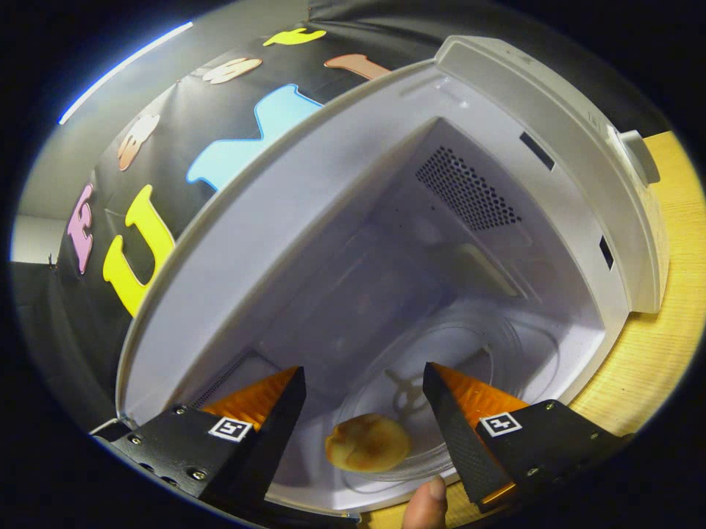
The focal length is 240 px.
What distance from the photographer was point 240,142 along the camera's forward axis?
393 millimetres

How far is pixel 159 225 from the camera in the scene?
1.271ft

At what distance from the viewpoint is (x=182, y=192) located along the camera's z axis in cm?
39.4

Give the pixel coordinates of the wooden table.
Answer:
[677, 294]

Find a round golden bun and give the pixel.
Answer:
(368, 442)

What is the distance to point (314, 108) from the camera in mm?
394

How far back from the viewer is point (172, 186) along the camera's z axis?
0.394m

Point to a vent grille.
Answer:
[468,189]

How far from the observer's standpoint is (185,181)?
1.295 feet

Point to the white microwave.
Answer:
[343, 191]

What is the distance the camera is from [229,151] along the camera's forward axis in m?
0.392

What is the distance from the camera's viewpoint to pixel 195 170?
39.3 centimetres

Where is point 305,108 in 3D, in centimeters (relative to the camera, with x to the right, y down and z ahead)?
(-10.3, -37.5, 39.4)

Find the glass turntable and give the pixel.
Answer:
(468,367)
